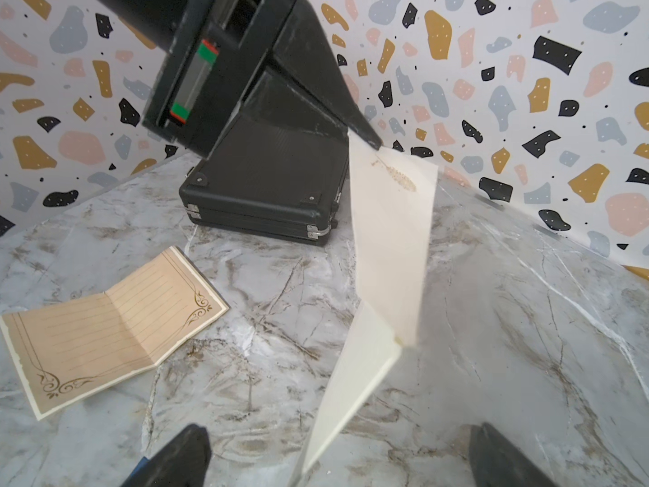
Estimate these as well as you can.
The lined tan letter sheet at x=101, y=336 is located 35.0 cm from the end effector's fingertips.
The distance from the fingertips to the black case at x=266, y=184 is 36.8 cm.
